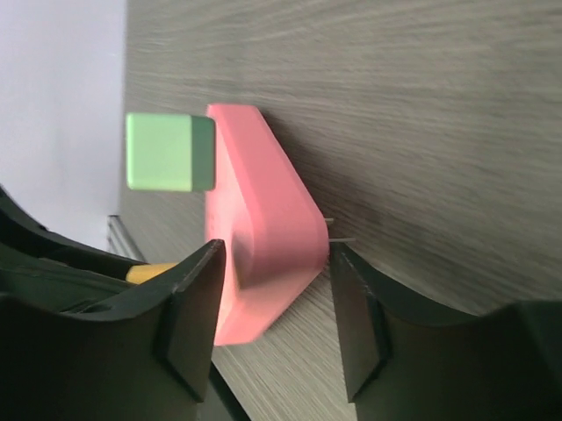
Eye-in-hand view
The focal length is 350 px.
> A pointer held at the green plug should indicate the pink adapter. Which way in the image does it aim horizontally, right or left?
right
> If the photo were rotated 90 degrees clockwise, would the green plug appear above or below the pink adapter?
above
